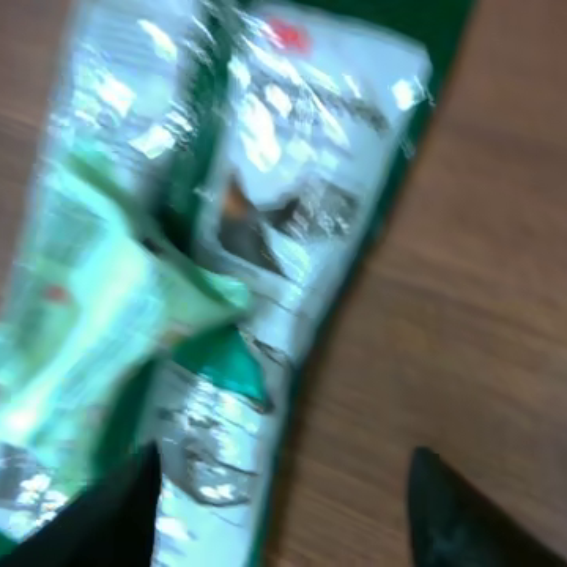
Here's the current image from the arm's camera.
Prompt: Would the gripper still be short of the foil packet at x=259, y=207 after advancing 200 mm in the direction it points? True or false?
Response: False

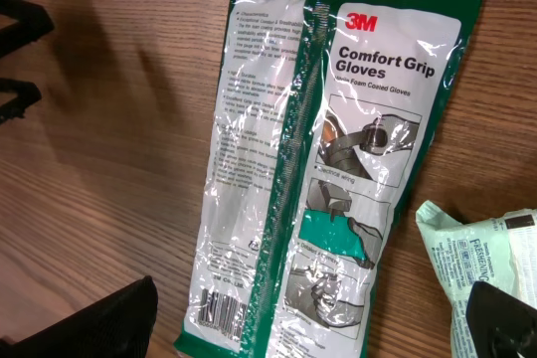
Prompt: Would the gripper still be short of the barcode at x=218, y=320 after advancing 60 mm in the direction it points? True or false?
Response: True

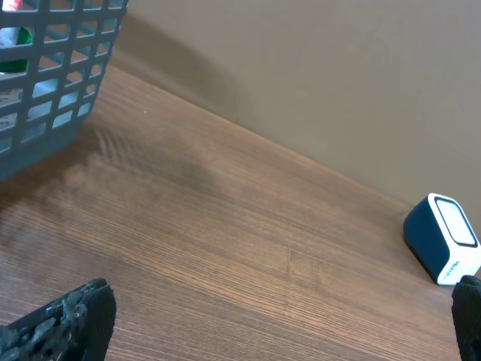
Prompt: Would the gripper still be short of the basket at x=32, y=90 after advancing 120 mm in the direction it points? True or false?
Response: True

